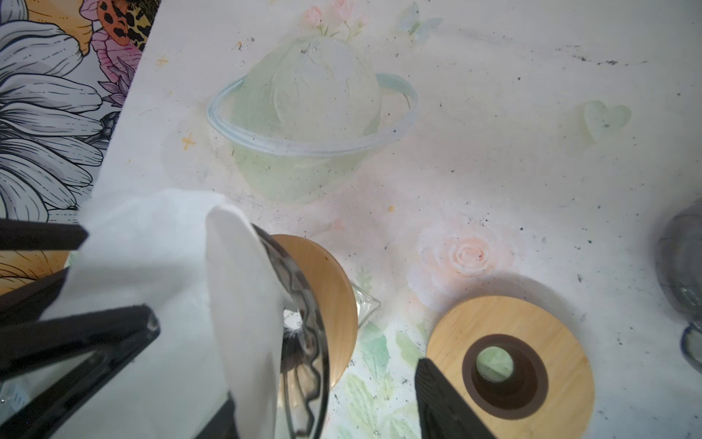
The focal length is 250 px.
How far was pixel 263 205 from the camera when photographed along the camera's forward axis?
304 millimetres

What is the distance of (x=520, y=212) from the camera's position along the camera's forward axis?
0.747ft

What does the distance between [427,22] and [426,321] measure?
0.967 feet

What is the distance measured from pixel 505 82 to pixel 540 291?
0.19 m

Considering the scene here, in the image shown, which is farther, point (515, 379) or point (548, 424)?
point (515, 379)

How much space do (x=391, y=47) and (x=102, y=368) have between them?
1.086ft

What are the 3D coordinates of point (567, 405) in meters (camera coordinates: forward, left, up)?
(0.187, -0.171, -0.123)

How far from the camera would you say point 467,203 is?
0.789 ft

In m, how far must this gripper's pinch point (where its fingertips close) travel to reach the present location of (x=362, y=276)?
0.17

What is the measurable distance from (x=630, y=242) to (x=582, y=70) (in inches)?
5.80

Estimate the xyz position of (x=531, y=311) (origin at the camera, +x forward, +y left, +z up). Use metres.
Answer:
(0.198, -0.151, -0.059)

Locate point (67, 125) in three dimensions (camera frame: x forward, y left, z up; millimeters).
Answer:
(387, 435, 158)

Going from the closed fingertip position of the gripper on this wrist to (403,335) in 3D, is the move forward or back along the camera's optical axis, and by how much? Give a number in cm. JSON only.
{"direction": "forward", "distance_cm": 15.4}

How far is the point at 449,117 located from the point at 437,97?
0.02 m

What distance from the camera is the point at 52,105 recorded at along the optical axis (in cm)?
36.6

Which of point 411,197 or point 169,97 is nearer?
point 411,197

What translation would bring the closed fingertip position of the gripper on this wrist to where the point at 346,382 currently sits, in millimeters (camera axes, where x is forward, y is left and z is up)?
(167, -3, -99)

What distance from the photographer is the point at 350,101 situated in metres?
0.28

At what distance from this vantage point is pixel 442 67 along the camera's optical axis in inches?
10.09

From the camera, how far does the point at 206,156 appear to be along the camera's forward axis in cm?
33.4

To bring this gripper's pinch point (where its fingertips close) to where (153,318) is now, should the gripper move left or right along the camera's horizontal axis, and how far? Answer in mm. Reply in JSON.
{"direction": "left", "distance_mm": 68}

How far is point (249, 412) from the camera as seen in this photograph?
70 millimetres

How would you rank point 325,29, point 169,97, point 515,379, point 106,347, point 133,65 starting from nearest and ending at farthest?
point 106,347
point 515,379
point 325,29
point 169,97
point 133,65

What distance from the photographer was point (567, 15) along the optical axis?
0.23 meters

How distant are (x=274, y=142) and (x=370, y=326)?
0.23 m

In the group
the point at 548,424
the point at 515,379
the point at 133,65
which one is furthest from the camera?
the point at 133,65

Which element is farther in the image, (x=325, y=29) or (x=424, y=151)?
(x=325, y=29)
